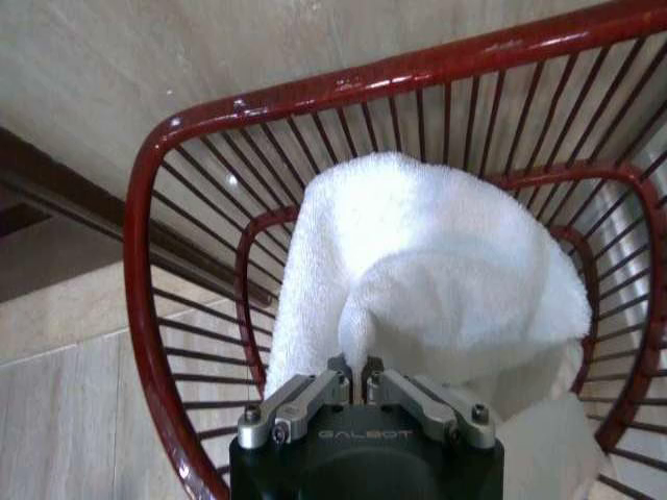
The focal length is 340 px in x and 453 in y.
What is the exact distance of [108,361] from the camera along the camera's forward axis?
0.80m

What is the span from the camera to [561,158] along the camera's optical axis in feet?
1.01

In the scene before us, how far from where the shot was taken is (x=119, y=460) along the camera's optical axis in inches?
29.04

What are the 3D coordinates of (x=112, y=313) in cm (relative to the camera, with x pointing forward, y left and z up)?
(81.9, 55.4, -11.3)

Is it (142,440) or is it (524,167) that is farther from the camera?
(142,440)

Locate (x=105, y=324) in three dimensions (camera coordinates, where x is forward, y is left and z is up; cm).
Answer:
(81.6, 56.8, -13.4)

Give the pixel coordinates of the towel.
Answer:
(438, 259)

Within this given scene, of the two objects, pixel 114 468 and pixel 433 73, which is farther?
pixel 114 468

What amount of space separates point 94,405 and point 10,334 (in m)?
0.31

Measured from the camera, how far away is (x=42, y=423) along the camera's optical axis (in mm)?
807

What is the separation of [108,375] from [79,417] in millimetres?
99

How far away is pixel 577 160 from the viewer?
0.997ft

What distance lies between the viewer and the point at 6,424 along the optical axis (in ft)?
2.70

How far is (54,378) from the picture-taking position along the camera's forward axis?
82.3cm

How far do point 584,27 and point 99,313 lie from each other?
3.244 ft

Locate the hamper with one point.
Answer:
[146,302]

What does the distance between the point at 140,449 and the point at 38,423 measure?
303 mm

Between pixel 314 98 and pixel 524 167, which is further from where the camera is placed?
pixel 524 167

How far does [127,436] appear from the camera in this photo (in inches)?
29.34
